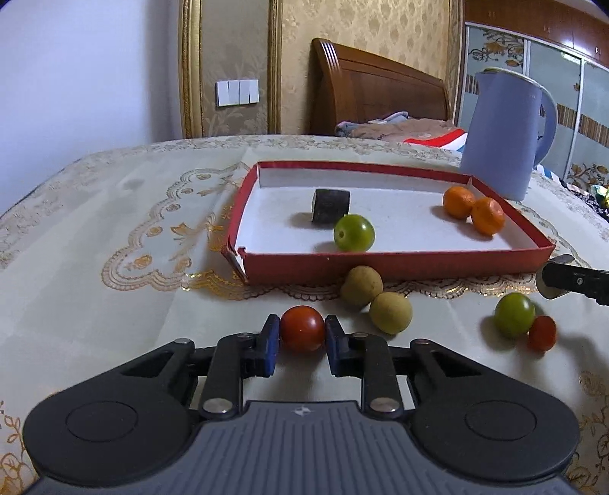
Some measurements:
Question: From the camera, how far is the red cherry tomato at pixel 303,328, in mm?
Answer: Approximately 139 mm.

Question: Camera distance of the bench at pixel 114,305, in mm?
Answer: Approximately 180 mm.

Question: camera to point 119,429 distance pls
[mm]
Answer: Approximately 44 mm.

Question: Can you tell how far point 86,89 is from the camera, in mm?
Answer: Approximately 550 mm.

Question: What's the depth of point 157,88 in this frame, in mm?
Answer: Approximately 727 mm.

